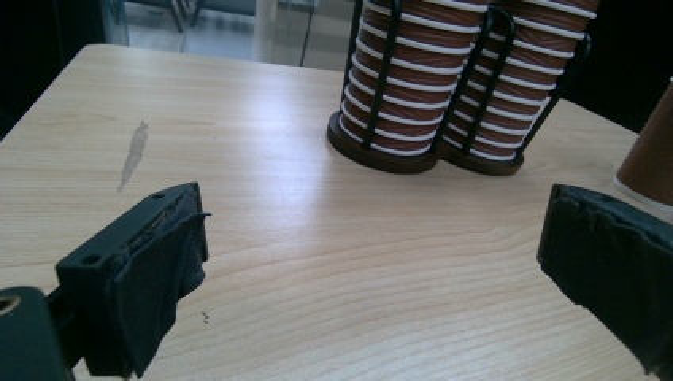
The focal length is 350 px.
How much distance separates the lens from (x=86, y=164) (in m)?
0.218

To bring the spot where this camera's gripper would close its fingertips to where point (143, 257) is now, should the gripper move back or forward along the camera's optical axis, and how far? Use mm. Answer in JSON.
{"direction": "back", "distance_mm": 47}

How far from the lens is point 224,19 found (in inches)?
133.60

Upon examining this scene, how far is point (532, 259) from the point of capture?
0.753 ft

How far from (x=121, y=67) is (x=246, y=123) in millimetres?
165

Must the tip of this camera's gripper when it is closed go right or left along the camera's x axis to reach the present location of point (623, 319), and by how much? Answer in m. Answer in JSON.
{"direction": "right", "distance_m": 0.047}

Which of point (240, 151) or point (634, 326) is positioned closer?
point (634, 326)

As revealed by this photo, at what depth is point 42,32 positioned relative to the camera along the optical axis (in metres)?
1.068

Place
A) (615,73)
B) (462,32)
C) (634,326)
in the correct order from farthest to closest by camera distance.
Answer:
(615,73), (462,32), (634,326)

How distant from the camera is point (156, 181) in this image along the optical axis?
218mm

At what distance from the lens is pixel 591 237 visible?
7.4 cm

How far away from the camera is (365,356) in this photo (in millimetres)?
150

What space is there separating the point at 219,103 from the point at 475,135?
243 mm

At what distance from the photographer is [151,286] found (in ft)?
0.219

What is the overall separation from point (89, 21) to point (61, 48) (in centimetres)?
14.8

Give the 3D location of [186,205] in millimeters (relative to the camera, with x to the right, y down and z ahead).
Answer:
(-36, 4, 83)

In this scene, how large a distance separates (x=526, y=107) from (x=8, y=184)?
36.7 cm

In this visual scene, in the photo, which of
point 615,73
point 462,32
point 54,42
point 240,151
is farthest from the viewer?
point 615,73

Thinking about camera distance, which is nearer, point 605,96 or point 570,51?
point 570,51

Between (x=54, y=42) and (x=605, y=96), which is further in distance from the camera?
(x=605, y=96)

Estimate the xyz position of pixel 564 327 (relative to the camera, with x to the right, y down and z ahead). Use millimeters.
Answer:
(124, 75, 186)

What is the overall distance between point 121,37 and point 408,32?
74.62 inches

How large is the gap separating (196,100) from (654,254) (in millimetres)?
342

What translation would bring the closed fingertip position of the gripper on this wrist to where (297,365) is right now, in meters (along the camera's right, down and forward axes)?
(-0.026, 0.070, 0.029)

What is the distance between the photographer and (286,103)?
1.201ft

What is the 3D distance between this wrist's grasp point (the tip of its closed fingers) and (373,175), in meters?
0.170

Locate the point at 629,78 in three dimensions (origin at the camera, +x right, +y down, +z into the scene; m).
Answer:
(1.037, -0.398, 1.211)
